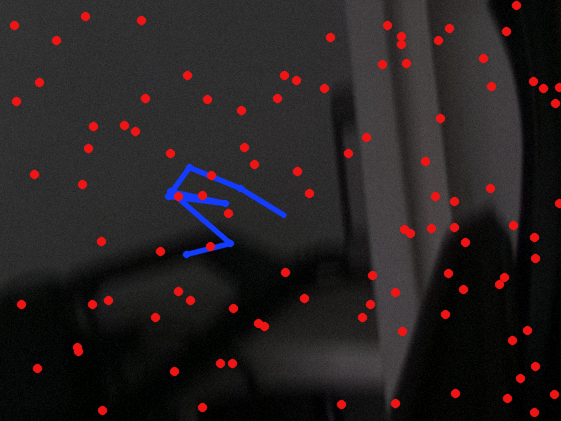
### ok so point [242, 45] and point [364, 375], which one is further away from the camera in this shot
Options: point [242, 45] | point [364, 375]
point [242, 45]

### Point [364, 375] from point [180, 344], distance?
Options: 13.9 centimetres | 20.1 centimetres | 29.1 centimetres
13.9 centimetres

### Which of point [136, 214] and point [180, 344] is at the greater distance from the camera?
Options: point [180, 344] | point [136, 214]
point [136, 214]

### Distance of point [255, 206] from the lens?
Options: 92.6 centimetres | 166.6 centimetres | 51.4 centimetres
92.6 centimetres

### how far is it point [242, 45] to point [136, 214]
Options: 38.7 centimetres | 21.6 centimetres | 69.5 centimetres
21.6 centimetres

